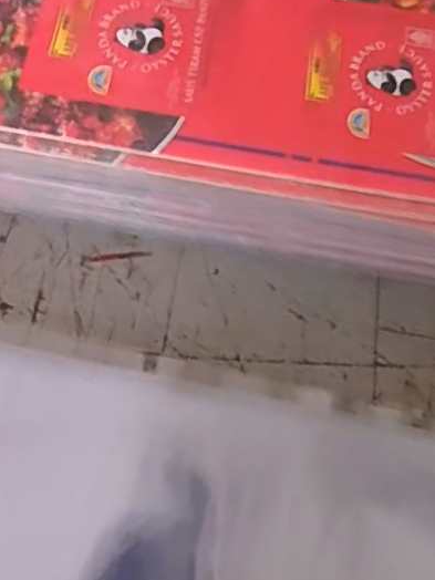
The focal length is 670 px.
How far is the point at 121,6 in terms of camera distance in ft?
0.881

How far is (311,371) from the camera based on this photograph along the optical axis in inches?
13.31

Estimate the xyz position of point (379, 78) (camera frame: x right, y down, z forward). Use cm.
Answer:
(6.9, -9.0, 27.5)

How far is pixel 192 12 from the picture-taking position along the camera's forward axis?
0.272 m

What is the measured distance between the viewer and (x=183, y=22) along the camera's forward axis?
271 millimetres

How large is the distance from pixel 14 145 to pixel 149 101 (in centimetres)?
5.6

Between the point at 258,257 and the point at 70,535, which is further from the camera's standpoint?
the point at 258,257

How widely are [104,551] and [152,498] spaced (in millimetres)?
30

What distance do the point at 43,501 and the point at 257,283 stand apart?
0.469 ft

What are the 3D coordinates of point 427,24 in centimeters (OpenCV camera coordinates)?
(9.3, -11.6, 28.3)

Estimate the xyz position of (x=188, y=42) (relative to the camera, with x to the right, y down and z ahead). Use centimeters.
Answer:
(-1.2, -10.4, 26.8)

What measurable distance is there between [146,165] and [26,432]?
0.140 metres

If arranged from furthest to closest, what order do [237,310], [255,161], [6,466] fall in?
[237,310], [6,466], [255,161]

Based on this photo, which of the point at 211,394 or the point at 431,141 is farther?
the point at 211,394

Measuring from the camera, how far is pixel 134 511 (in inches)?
12.76

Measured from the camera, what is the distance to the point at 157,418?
0.331 metres

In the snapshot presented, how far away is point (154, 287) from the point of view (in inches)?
13.49

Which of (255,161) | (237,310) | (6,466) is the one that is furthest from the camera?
(237,310)

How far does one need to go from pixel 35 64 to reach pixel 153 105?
0.051 meters

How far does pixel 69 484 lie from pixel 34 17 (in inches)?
8.18

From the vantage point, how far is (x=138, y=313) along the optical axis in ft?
1.110

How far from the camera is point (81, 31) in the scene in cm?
26.3

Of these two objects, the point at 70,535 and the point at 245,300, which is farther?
the point at 245,300
